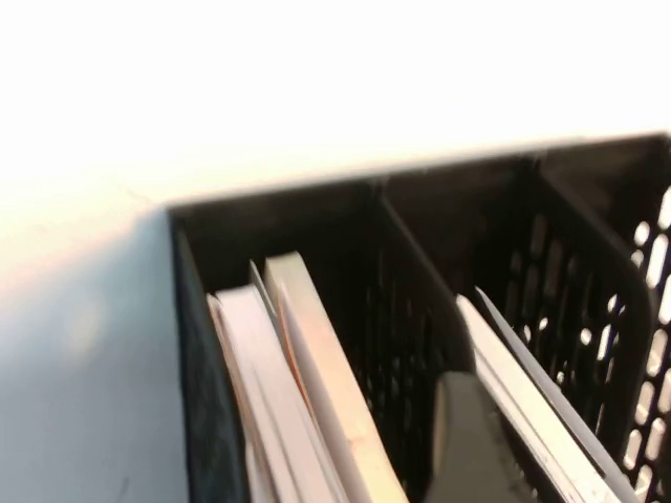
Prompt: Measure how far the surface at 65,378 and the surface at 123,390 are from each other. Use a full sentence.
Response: Going straight from the surface at 65,378 to the surface at 123,390 covers 3.0 centimeters.

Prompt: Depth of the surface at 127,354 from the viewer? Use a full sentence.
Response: From the lens, the surface at 127,354 is about 29.6 centimeters away.

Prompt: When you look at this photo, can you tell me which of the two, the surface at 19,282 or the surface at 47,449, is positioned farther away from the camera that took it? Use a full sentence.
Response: Of the pair the surface at 19,282 and the surface at 47,449, the one farther out is the surface at 47,449.

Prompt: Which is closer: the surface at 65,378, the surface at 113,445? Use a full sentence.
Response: Weighing the surface at 65,378 against the surface at 113,445 for camera distance, the nearer is the surface at 65,378.

